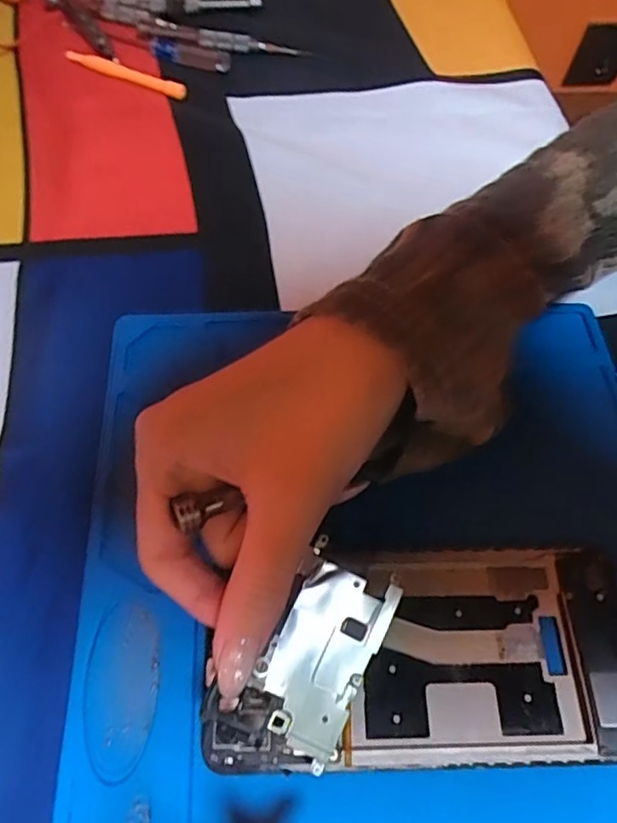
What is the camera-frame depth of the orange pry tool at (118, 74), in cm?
36.5
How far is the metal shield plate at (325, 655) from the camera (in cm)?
18.7
